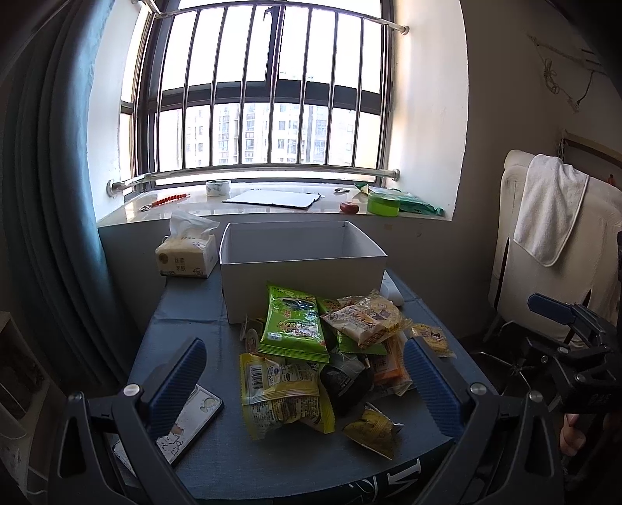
Point to a tissue pack, then give the depth in m.
column 187, row 255, 0.49 m
Straight-line distance, the open white box near column 303, row 284 to the point at column 294, row 425, in m? Roughly is fine. Digits only.
0.22
Which of these two is further from the camera: the point at column 373, row 375, the point at column 503, row 317?
point at column 503, row 317
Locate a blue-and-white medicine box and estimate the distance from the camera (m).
Not in this picture.
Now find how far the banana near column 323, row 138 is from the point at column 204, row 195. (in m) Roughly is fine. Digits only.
Not in view.
Along the viewing direction, how far away is the green packet near column 294, row 324, in m? Roughly is fine. Digits only.
0.28
